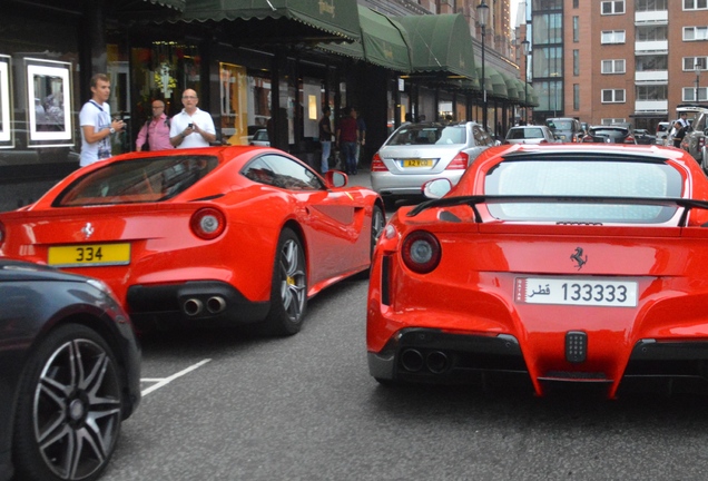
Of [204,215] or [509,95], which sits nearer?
[204,215]

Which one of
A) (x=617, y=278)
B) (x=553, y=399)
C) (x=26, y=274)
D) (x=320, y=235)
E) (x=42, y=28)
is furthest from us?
(x=42, y=28)

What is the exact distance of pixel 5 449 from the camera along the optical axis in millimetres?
3082

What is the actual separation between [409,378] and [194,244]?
1922 mm

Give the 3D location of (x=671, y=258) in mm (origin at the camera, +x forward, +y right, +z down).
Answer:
(4070, 1351, 78)

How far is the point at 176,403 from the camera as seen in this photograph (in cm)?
487

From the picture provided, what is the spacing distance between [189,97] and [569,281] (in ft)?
25.5

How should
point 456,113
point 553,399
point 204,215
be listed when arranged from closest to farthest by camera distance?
point 553,399 < point 204,215 < point 456,113

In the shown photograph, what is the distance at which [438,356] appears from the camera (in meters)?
4.25

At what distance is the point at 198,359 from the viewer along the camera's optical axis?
5969 mm

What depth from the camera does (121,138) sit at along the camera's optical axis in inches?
629

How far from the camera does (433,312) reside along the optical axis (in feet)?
14.0

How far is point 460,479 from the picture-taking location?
143 inches

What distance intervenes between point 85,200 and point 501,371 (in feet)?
10.6

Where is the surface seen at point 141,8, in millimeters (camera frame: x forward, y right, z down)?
(14930, -3308, -3620)

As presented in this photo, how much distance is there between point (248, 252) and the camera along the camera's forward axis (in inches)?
234

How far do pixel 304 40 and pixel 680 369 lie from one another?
16263mm

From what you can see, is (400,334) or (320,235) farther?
(320,235)

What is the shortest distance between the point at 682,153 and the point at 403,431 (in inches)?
96.3

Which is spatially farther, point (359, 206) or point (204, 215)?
point (359, 206)

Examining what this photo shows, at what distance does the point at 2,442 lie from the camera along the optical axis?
10.1 ft

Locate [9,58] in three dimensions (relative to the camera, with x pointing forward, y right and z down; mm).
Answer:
(12758, -4592, -2426)

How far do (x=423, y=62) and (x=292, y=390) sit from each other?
26.0 metres
